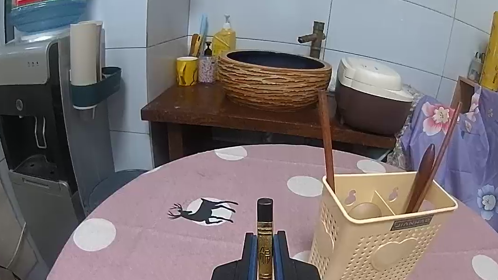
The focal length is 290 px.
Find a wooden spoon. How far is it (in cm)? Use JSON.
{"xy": [424, 177], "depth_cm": 29.5}
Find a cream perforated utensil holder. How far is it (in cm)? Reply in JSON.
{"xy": [377, 251], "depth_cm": 25.5}
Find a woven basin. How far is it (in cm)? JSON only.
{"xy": [274, 79], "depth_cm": 78.2}
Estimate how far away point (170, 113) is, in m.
0.81
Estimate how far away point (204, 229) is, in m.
0.41
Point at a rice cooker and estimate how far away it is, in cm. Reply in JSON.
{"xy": [372, 93], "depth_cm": 72.6}
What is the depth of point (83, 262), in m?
0.32
